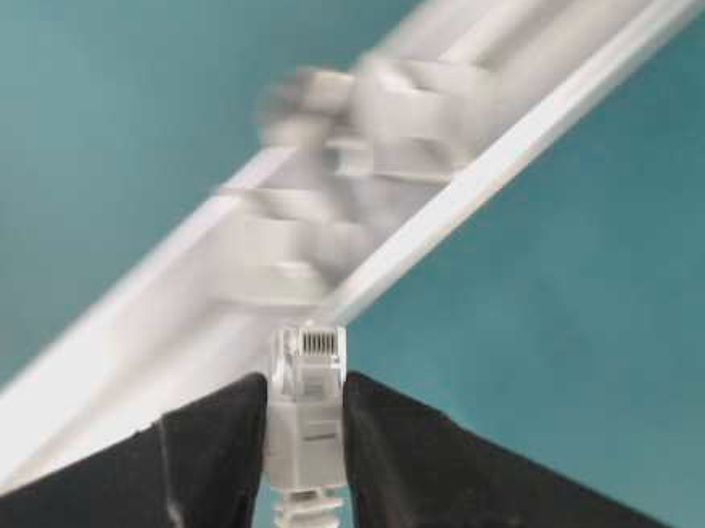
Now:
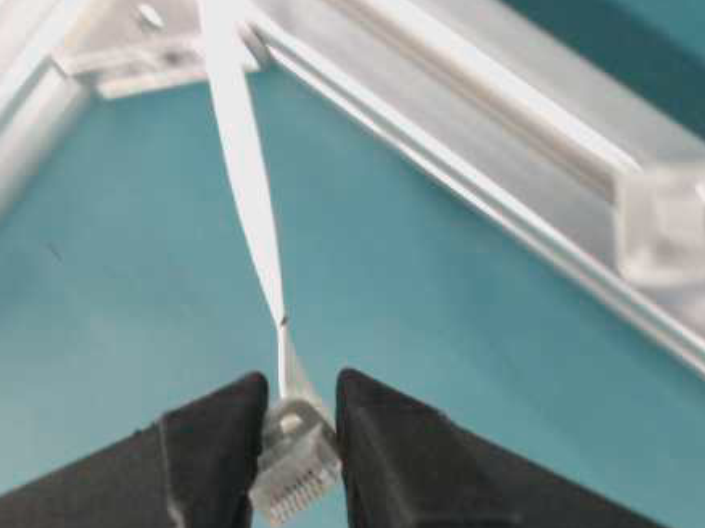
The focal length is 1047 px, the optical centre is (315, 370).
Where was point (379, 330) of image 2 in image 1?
out of view
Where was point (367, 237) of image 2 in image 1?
out of view
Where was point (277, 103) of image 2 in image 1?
out of view
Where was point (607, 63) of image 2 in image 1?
out of view
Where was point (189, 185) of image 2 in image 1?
out of view
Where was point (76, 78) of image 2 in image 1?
out of view
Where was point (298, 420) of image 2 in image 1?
moved
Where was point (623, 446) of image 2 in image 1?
out of view
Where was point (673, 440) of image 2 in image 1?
out of view
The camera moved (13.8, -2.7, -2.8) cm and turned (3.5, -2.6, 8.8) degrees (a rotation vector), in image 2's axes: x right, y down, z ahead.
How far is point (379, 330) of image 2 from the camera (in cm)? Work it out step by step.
In image 1: out of view, so can't triangulate
Estimated depth: about 21.9 cm
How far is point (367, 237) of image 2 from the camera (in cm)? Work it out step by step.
In image 1: out of view, so can't triangulate
Estimated depth: about 22.0 cm
